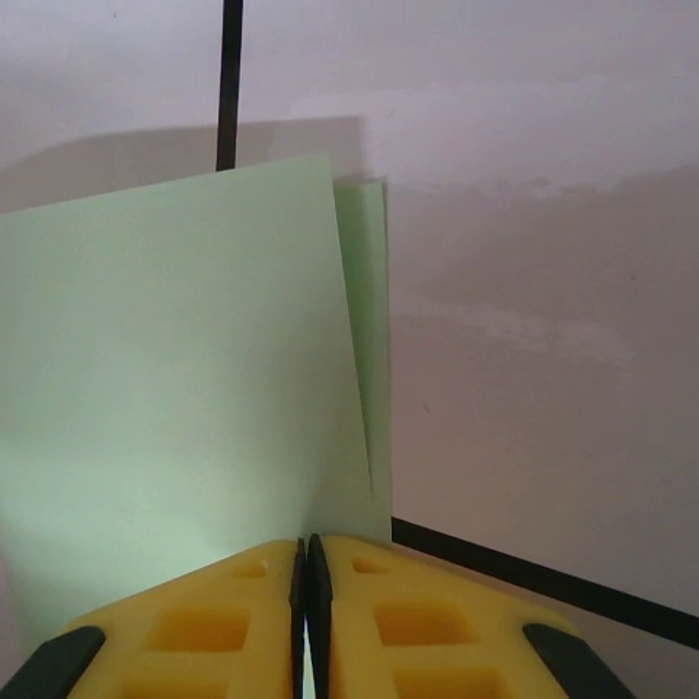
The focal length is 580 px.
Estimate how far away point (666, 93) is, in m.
0.060
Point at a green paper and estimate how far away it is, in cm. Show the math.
Pixel: (360, 204)
Endpoints: (358, 186), (382, 512)
Apparent size = √((382 − 358)² + (512 − 186)²) = 327 px
True size ≈ 4.7 cm
Depth = focal length × true size / apparent size = 580 × 4.7 / 327 = 8.3 cm
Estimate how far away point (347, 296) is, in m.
0.084
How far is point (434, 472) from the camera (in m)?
0.080
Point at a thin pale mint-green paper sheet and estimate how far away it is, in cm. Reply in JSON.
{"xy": [159, 338], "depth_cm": 9.7}
